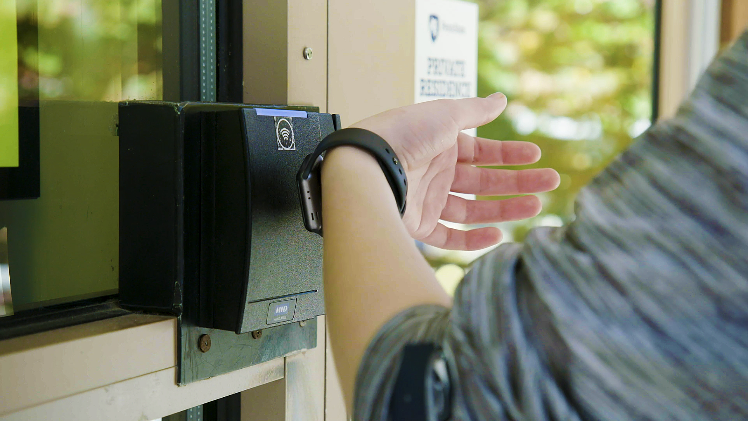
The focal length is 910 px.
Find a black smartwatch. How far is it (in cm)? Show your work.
Location: (347, 140)
Edge pixels: (298, 192), (394, 151)
Apparent size = √((394 - 298)² + (192 - 151)²) = 104 px
Real size ≈ 5.7 cm
Distance from the camera = focal length × real size / apparent size = 910 × 5.7 / 104 = 49.9 cm
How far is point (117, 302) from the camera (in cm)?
58.3
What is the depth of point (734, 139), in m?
0.34
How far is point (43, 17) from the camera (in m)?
0.55
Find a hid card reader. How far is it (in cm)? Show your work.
Location: (218, 213)
Edge pixels: (193, 103), (244, 332)
Apparent size = √((244 - 193)² + (332 - 103)²) = 235 px
Real size ≈ 14.7 cm
Distance from the camera = focal length × real size / apparent size = 910 × 14.7 / 235 = 56.9 cm
